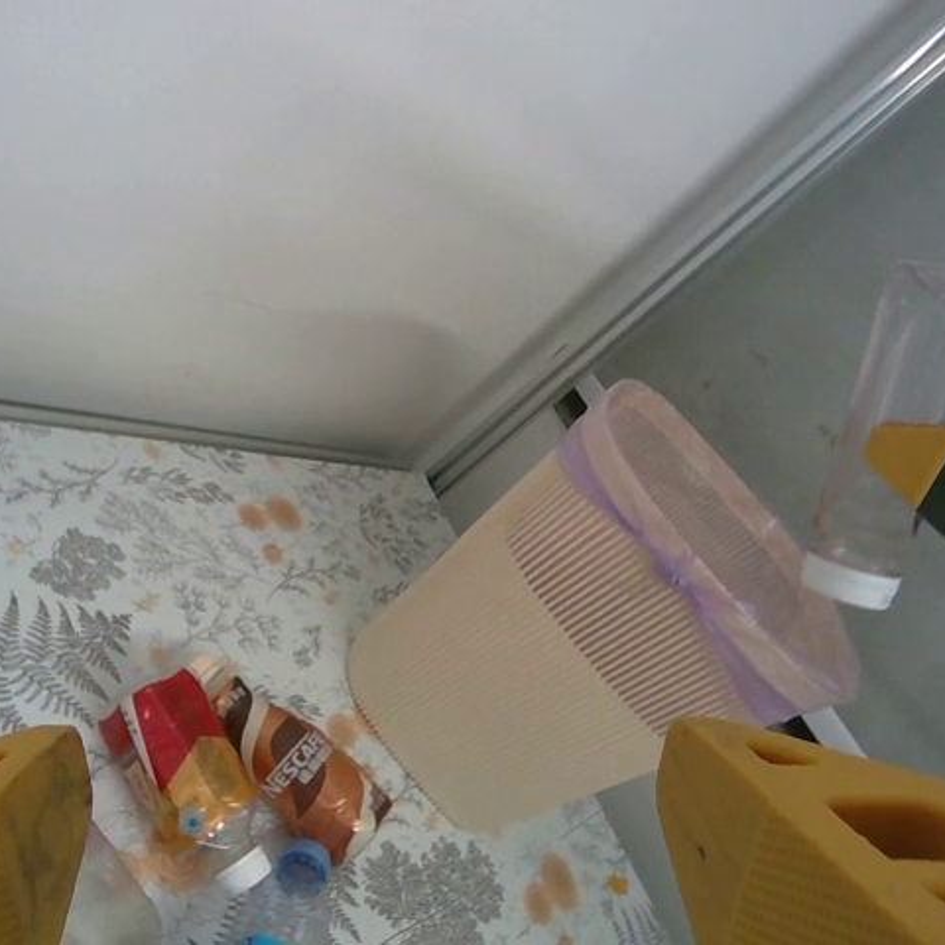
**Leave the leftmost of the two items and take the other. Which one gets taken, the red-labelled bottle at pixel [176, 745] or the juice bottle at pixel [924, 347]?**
the juice bottle

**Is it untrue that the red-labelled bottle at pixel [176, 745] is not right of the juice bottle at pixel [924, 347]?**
no

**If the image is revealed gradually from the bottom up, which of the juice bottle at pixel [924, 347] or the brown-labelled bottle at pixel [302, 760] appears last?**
the juice bottle

